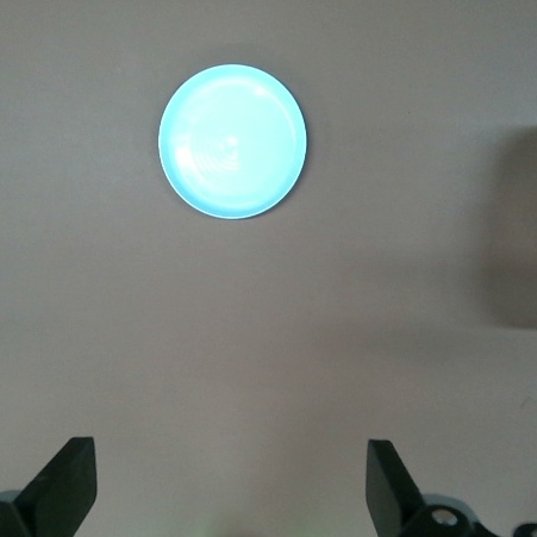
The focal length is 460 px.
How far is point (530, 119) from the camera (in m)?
0.562
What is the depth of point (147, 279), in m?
0.632
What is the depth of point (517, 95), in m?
0.558
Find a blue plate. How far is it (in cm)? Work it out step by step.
Pixel: (233, 127)
Endpoints: (199, 208), (266, 74)
Apparent size = √((266 - 199)² + (208 - 74)²) = 150 px
Real size ≈ 18.3 cm
Depth = focal length · real size / apparent size = 460 · 18.3 / 150 = 56.1 cm
